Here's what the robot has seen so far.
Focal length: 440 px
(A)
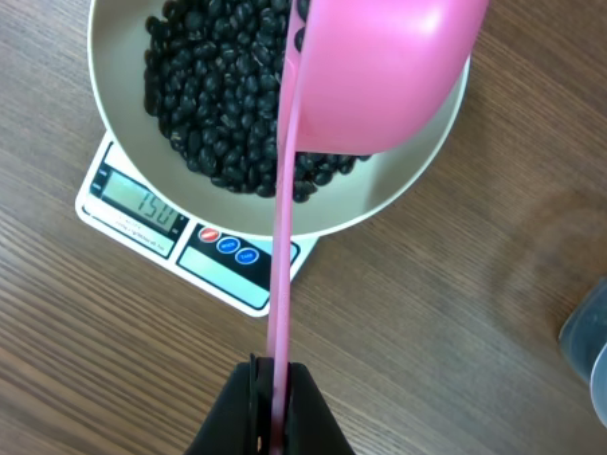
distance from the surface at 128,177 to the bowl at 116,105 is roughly 86mm
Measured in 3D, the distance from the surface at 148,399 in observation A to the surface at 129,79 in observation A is 238mm.
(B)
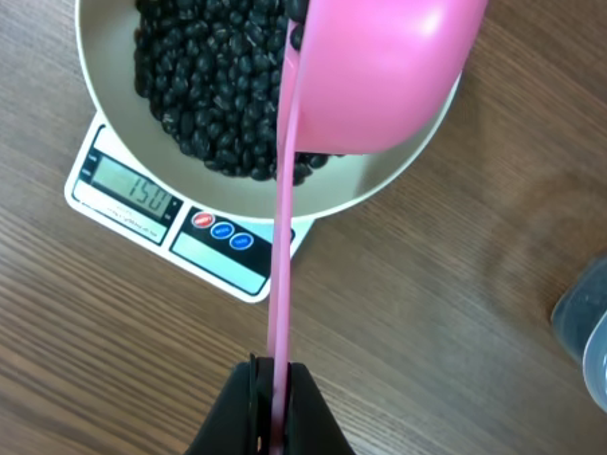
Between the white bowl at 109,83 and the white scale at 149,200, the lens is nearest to the white bowl.
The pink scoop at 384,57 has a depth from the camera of 98mm.
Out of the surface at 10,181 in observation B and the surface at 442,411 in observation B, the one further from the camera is the surface at 442,411 in observation B.
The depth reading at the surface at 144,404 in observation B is 326mm.
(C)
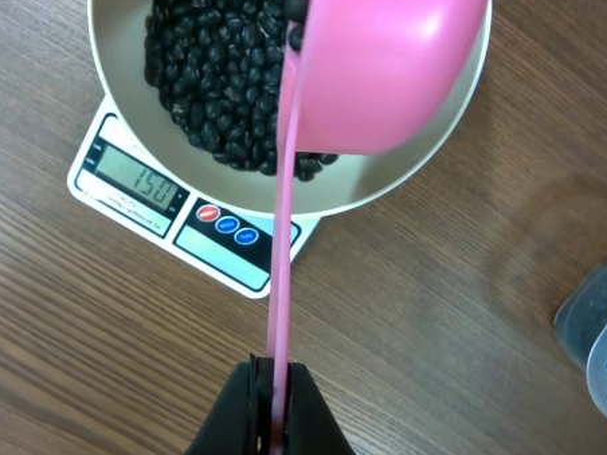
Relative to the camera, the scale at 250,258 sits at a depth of 286mm.
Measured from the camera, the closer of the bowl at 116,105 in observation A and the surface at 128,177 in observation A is the bowl at 116,105 in observation A.
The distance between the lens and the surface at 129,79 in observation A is 211mm.
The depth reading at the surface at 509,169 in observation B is 310mm.
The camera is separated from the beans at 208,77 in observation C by 222mm.
